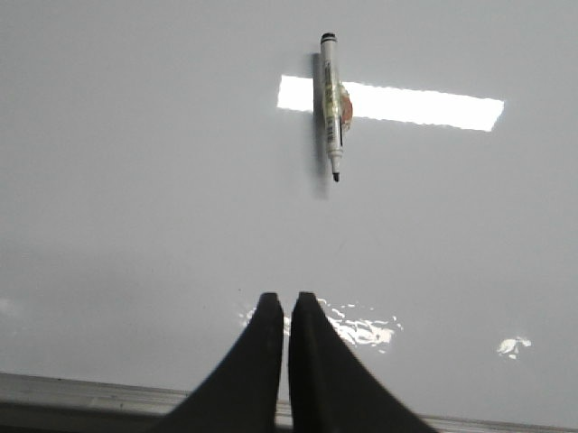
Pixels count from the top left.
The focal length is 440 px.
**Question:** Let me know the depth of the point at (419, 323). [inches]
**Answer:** 15.2 inches.

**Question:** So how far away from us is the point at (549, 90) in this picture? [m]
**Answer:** 0.451 metres.

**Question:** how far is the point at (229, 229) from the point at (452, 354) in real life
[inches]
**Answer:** 8.6 inches.

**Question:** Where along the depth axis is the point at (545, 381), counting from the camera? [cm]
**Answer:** 39.4 centimetres.

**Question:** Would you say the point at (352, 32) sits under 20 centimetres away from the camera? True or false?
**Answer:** False.

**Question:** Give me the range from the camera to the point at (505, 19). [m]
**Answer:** 0.463 metres.

